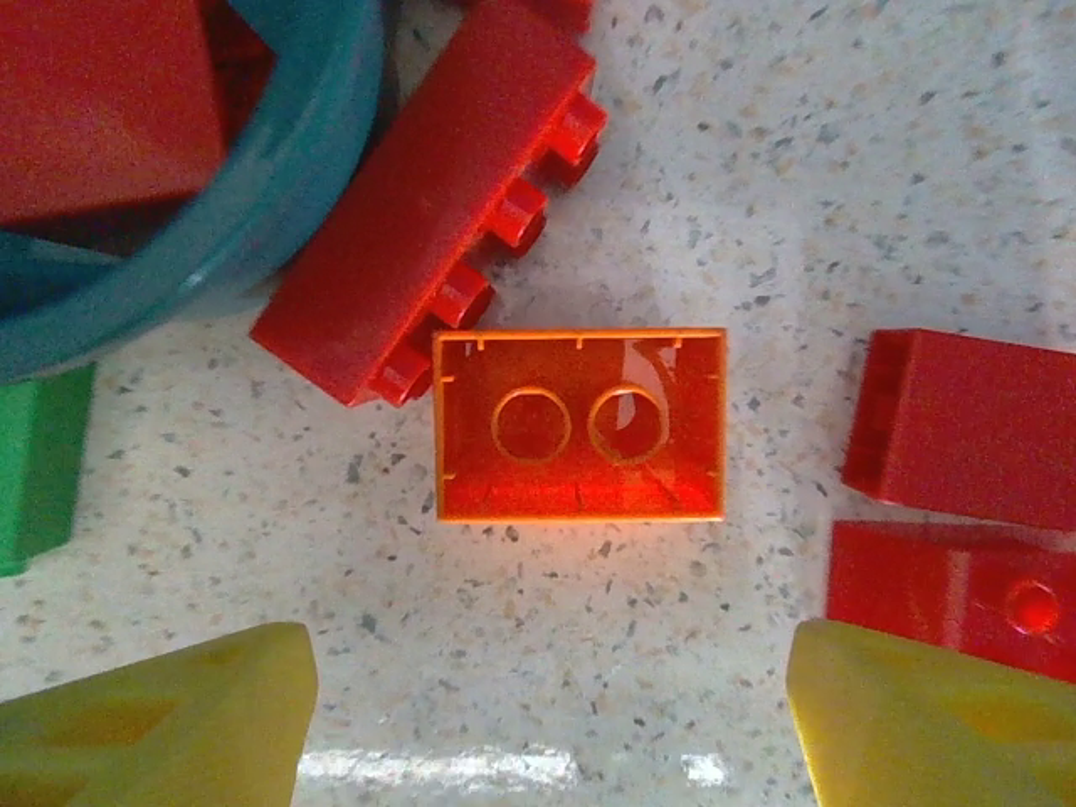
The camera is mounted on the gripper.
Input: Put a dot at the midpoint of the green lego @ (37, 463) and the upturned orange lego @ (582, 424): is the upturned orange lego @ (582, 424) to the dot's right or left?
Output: Right.
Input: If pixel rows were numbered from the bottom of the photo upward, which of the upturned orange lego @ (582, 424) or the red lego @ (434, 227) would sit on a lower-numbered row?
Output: The upturned orange lego.
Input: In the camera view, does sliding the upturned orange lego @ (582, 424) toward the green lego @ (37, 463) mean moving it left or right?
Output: Left.
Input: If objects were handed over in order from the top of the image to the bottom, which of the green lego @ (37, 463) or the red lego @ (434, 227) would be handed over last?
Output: The green lego.
